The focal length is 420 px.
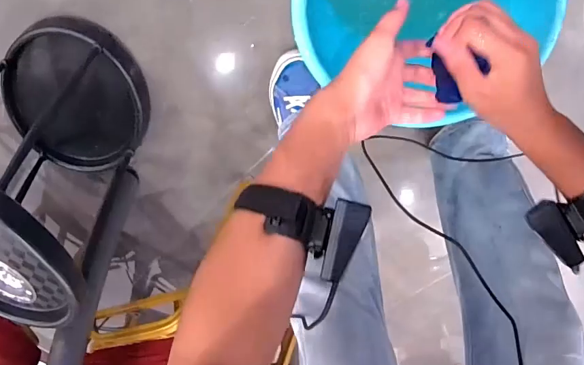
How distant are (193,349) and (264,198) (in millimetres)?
129

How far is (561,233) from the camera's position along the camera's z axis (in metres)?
0.322

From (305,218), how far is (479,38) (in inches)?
7.87

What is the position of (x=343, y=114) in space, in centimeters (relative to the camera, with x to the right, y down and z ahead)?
(4.4, -5.8, 35.3)

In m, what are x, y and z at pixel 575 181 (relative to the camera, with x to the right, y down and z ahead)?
(0.246, 0.001, 0.307)

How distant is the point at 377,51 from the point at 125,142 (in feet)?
2.088

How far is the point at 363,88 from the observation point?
0.354m

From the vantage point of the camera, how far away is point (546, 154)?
31.7cm

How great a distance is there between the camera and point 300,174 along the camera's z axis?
334mm

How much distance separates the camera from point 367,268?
60.9 cm

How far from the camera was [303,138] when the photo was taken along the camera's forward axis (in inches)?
13.39

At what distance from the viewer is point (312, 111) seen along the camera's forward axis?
13.60 inches

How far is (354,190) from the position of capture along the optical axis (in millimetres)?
730

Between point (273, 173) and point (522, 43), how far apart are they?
22.8 cm

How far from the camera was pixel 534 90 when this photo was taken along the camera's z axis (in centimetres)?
30.2

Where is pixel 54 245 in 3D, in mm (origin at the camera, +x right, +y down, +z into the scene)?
(-314, 82, 480)
